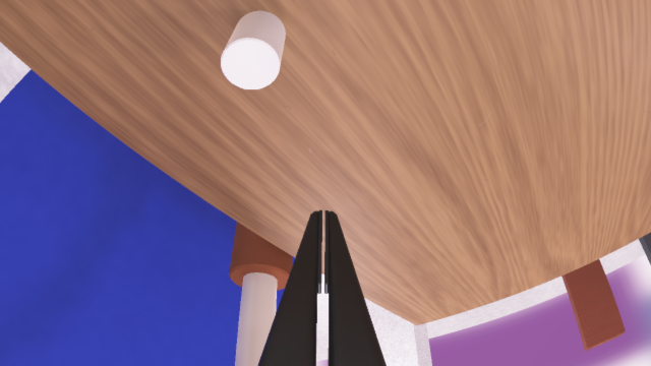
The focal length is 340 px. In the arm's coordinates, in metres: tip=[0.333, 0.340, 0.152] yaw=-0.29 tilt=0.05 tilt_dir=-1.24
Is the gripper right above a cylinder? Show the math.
Cylinder: at (254, 51)
Where the gripper would land: (319, 39)
Offset right in the picture ≈ -0.037 m
Offset up in the picture ≈ 0.015 m, after correcting for the viewing angle (in raw pixels, the point is below the landing spot)
Picture right, in the arm's axes = (cos(yaw), sin(yaw)) = (cos(-0.29), sin(-0.29)) = (0.958, -0.286)
Picture up, in the arm's axes = (-sin(yaw), cos(yaw)) = (0.286, 0.958)
Move = offset right · picture right + offset up · picture up = -0.037 · (0.958, -0.286) + 0.015 · (0.286, 0.958) = (-0.031, 0.025) m
Goal = tip + move = (0.333, 0.340) + (-0.031, 0.025) = (0.302, 0.365) m
Length of the move = √((-0.031)² + 0.025²) = 0.040 m
Lined up (within 0.02 m)? 0.040 ≥ 0.02, so no
